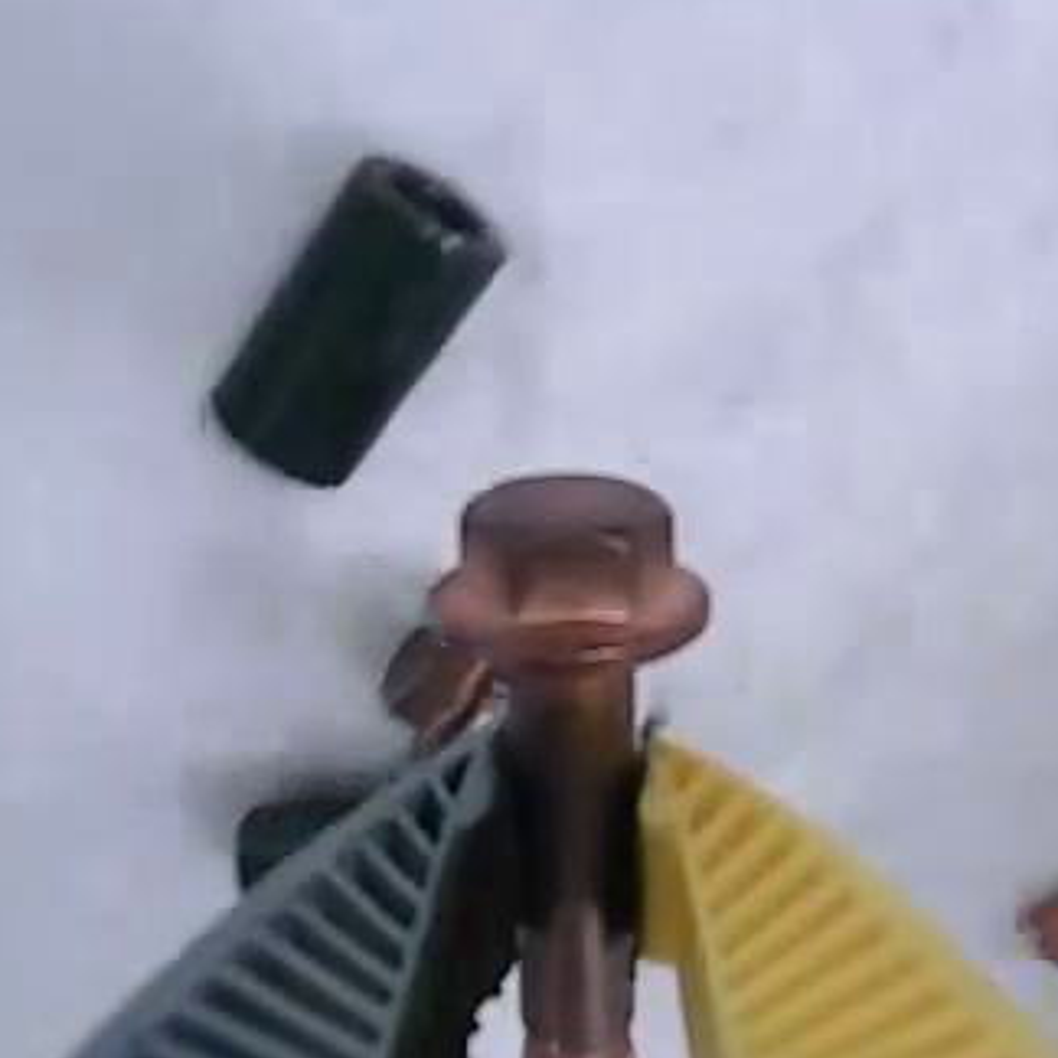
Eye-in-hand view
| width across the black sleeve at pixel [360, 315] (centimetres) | 1.8 |
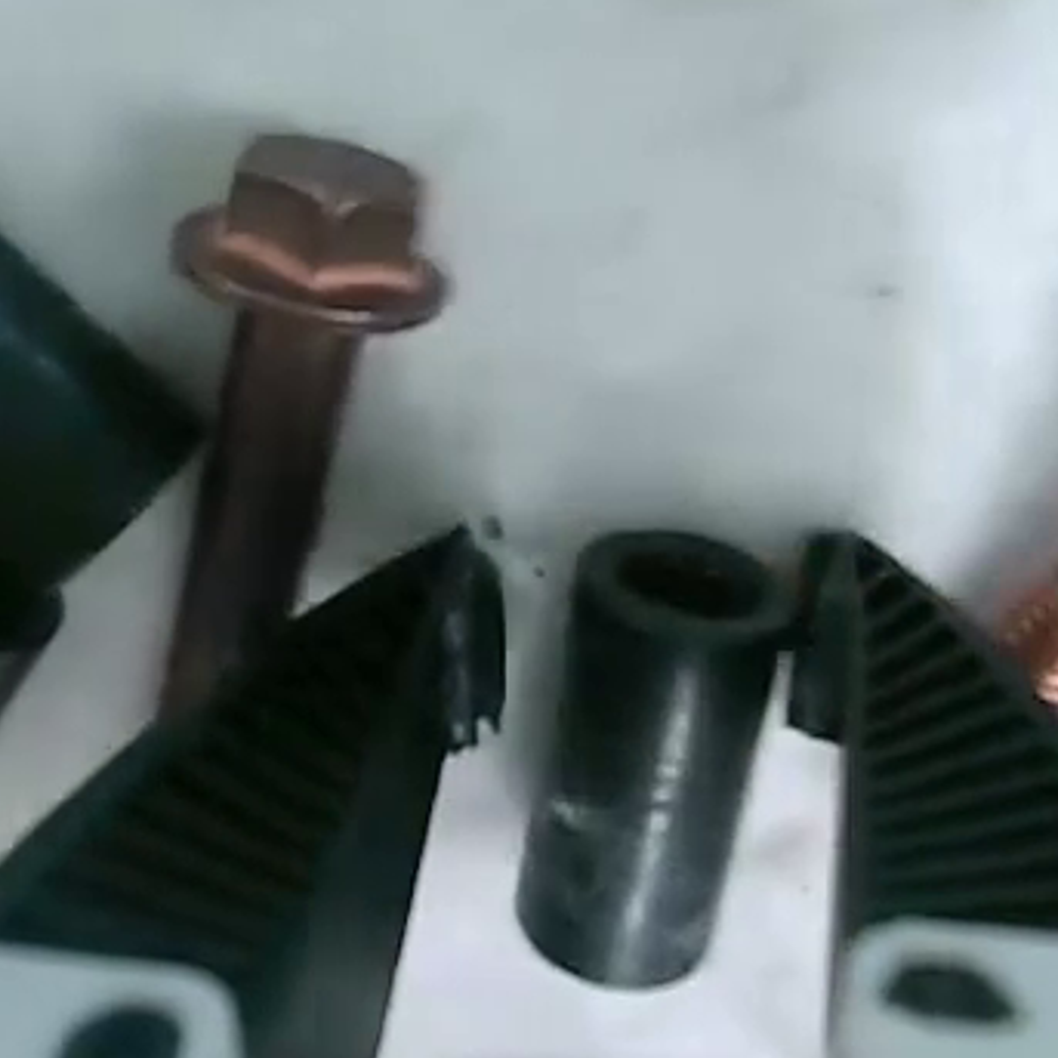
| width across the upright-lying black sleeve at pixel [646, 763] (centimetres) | 1.8 |
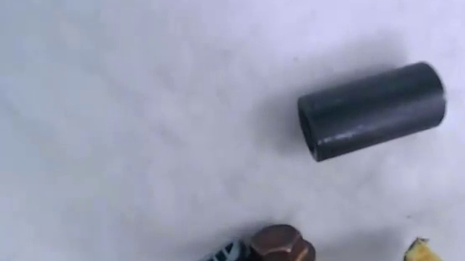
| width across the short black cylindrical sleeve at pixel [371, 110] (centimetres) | 1.9 |
